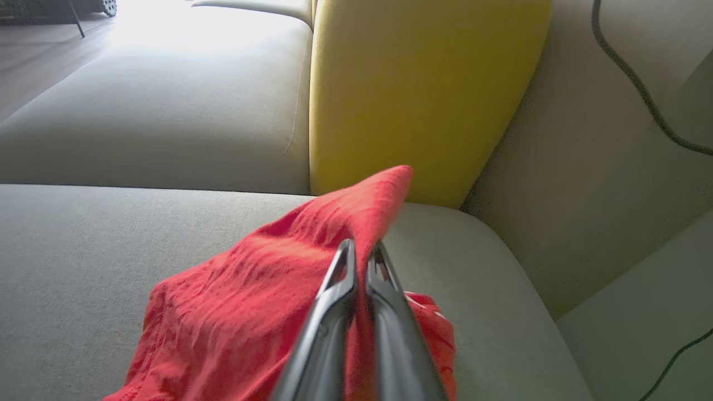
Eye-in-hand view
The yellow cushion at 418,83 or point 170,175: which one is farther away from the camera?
point 170,175

